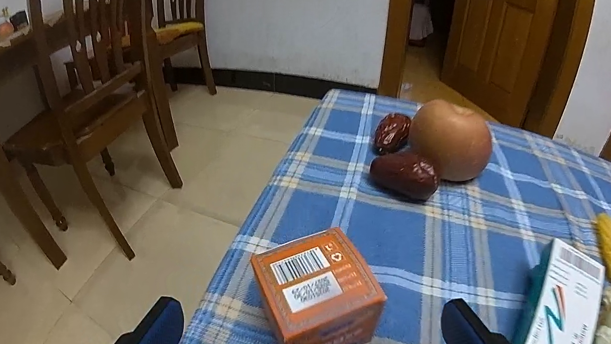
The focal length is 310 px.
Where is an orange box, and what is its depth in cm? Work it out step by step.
Position in the image: (325, 299)
Opposite edges: (268, 317), (372, 274)
Span in the image = √((372 − 268)² + (317 − 274)²) = 113 px
Real span ≈ 4.5 cm
Distance = focal length × real span / span in the image = 310 × 4.5 / 113 = 12.3 cm
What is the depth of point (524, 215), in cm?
22.2
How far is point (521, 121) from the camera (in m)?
1.454
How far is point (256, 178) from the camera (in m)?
1.154
